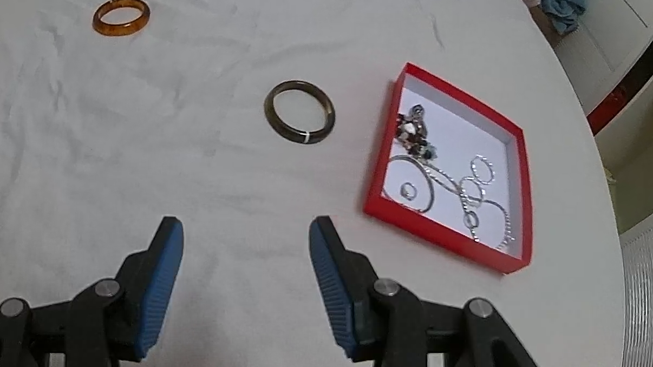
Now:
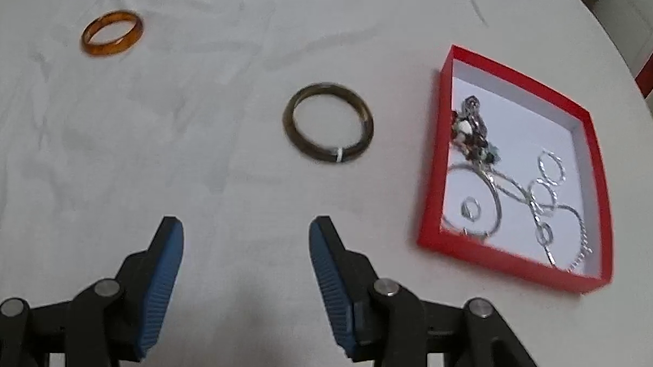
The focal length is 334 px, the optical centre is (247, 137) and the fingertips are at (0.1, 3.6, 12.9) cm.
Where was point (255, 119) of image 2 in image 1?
[241, 103]
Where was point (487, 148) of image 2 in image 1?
[426, 146]
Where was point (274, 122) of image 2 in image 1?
[256, 106]
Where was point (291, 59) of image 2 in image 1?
[273, 59]
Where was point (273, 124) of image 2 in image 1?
[256, 108]
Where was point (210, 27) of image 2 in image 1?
[207, 23]
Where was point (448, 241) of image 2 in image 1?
[387, 209]
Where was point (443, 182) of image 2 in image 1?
[385, 167]
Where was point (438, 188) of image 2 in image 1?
[381, 171]
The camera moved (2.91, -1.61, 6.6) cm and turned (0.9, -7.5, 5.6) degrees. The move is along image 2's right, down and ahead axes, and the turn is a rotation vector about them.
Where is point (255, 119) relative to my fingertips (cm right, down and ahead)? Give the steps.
Same point in image 1: (241, 103)
Lens distortion: small
With the camera's turn undone = (241, 103) rotated by (-0.9, 7.5, -5.6) degrees = (282, 107)
Disparity in x = 282 - 255 = 27 px
Pixels from centre = 282 - 247 = 35 px
Depth = (focal length * move right - pixels from centre * move ahead) / disparity = (334 * 2.91 - 35 * 6.6) / 27 = (971.94 - 231) / 27 = 740.94 / 27 = 27.4 cm
Right of the camera = (x - centre x) * depth / focal length = (255 - 247) * 27.4 / 334 = 0.7 cm
Down from the camera = (y - centre y) * depth / focal length = (119 - 137) * 27.4 / 334 = -1.5 cm
From the fingertips = (right, down, depth) - fingertips = (0.7, -1.5, 27.4) - (0.1, 3.6, 12.9) = (0.6, -5.1, 14.5) cm
Between the fingers? no
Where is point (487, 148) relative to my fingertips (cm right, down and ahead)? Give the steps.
Same point in image 1: (426, 146)
Lens distortion: too large to triangulate
Depth by eye ~ 24.7 cm
Right of the camera ~ 21.9 cm
Down from the camera ~ 1.0 cm
From the fingertips = (right, down, depth) - fingertips = (21.9, 1.0, 24.7) - (0.1, 3.6, 12.9) = (21.8, -2.6, 11.8) cm
Between the fingers? no
